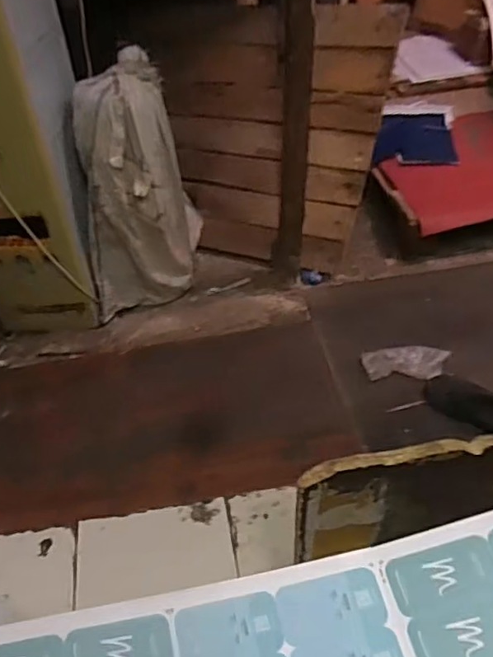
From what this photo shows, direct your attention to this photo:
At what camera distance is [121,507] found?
1.195 m

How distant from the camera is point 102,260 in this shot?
158.8cm

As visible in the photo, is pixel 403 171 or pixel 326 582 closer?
pixel 326 582

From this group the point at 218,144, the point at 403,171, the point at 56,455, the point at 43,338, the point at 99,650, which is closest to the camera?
the point at 99,650

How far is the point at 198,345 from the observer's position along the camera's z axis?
5.123 ft

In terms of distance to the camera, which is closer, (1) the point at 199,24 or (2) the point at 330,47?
(2) the point at 330,47

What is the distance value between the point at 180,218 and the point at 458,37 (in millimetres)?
1650

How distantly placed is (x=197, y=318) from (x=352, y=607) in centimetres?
117.8

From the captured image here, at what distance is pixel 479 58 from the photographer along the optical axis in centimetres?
254.3

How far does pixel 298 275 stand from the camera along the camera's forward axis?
1696 mm

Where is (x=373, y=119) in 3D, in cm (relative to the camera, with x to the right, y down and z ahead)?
(32.8, -53.4, 165.8)

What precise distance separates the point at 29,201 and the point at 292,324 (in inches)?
27.96

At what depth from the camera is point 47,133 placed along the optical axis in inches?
53.58

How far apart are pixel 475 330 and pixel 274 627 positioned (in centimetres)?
113.2

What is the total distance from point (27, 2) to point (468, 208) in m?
1.334

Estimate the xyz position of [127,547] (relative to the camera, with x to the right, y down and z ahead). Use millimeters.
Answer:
(-230, 424, 1094)

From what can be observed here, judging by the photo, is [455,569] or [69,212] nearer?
[455,569]

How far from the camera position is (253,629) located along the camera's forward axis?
51.2 centimetres

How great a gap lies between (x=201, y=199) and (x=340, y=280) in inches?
19.48

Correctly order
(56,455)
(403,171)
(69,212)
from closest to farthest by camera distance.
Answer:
(56,455) < (69,212) < (403,171)

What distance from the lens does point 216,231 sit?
1.892 m

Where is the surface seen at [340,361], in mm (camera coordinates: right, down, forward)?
(235, 88, 1500)

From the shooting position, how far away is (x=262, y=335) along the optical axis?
1.579m
